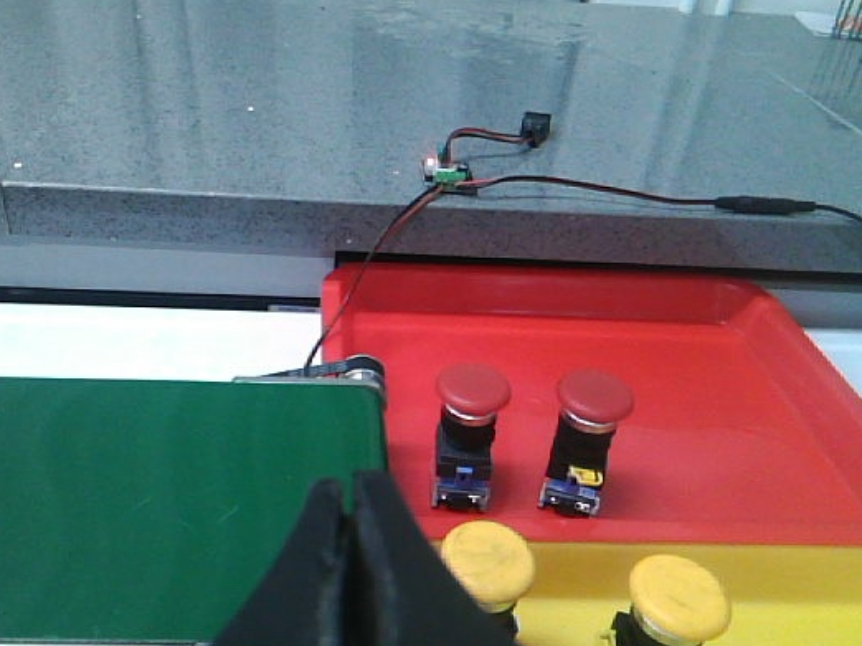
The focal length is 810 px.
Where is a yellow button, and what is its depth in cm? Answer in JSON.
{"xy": [676, 593], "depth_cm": 31.6}
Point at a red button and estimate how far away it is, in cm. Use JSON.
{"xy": [474, 390], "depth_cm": 41.0}
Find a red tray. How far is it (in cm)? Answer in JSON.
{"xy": [747, 445], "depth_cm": 50.6}
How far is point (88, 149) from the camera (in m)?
0.584
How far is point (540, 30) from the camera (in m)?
0.943
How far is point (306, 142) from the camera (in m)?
0.622
